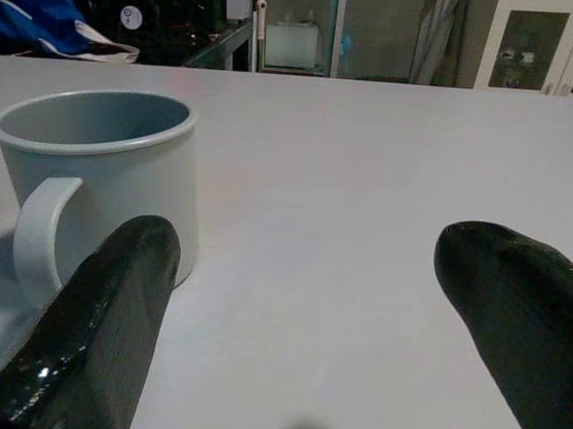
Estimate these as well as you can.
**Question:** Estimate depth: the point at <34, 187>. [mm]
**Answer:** Estimated at 154 mm.

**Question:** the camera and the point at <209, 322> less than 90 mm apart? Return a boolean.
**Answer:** False

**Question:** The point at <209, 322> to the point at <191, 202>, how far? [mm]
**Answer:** Somewhere around 56 mm.

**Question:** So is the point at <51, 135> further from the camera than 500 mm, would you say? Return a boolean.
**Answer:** False

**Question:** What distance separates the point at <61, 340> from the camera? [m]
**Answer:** That's 0.057 m.

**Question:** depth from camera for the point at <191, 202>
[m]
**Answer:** 0.198 m from the camera.

